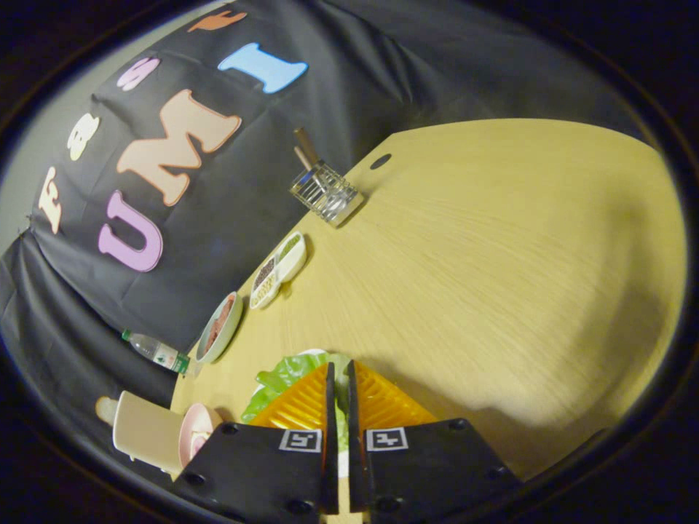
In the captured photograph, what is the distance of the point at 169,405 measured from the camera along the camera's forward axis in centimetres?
59.3

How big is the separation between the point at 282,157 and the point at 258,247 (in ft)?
1.094

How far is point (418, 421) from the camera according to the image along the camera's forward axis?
7.6cm

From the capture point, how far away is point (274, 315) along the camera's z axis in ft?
1.095

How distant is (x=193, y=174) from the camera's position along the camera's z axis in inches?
22.48

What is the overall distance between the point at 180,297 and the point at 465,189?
0.944 meters

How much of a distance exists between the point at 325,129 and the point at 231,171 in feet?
1.004

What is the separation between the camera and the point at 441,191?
0.773 ft

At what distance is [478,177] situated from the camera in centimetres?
19.9

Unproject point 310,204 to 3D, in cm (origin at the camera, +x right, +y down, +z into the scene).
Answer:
(-6.0, -10.3, 36.0)

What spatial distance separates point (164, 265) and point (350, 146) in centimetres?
77.2

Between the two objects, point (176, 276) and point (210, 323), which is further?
point (176, 276)

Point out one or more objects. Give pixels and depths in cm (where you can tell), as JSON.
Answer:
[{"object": "wooden table", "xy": [491, 276], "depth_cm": 12.9}, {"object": "leafy greens", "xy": [284, 375], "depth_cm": 17.9}, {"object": "wire rack", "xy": [325, 193]}, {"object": "divided dish", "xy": [279, 269]}, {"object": "toaster", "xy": [145, 431]}, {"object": "water bottle", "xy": [155, 351]}]

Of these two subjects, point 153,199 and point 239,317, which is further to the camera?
point 153,199

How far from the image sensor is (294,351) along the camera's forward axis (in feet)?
0.779

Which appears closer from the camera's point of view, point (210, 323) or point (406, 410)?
point (406, 410)

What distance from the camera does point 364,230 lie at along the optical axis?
30.4cm

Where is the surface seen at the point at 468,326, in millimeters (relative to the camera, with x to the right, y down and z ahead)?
(69, 42, 122)
